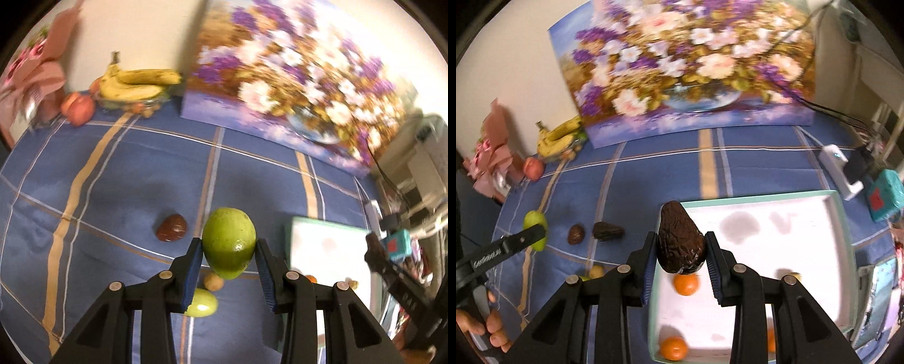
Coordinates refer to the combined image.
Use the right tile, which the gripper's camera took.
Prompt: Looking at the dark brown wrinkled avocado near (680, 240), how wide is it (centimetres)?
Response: 3.1 centimetres or so.

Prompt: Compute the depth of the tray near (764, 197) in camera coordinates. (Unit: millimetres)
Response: It's roughly 224 millimetres from the lens.

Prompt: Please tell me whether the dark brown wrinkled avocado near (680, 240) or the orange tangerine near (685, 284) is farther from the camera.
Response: The orange tangerine, I'd say.

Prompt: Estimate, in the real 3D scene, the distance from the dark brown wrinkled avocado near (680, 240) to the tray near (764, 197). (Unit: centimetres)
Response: approx 17.0 centimetres

